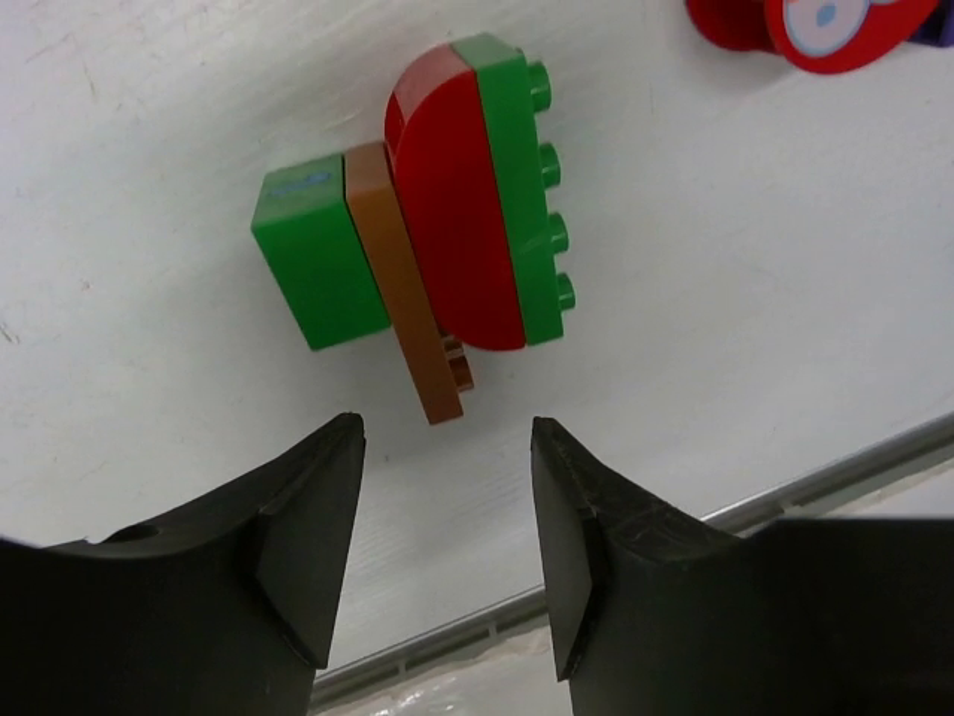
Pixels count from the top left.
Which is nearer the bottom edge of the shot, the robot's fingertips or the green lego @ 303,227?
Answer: the robot's fingertips
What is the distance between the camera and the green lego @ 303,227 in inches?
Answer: 4.5 inches
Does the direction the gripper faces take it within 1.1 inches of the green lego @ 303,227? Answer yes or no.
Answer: no
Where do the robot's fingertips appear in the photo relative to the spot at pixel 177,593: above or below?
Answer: above
